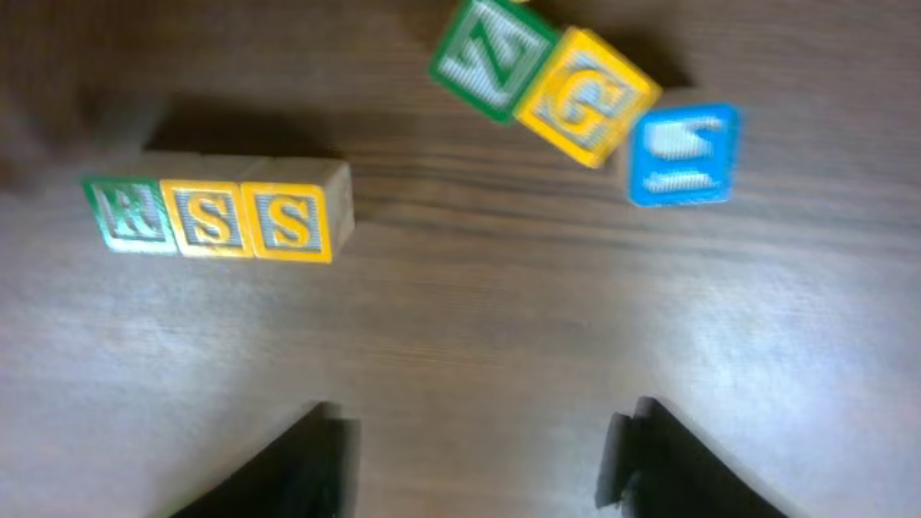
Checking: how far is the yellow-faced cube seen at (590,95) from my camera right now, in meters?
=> I'd estimate 0.140 m.
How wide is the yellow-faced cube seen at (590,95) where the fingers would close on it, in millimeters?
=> Best guess: 33 mm.
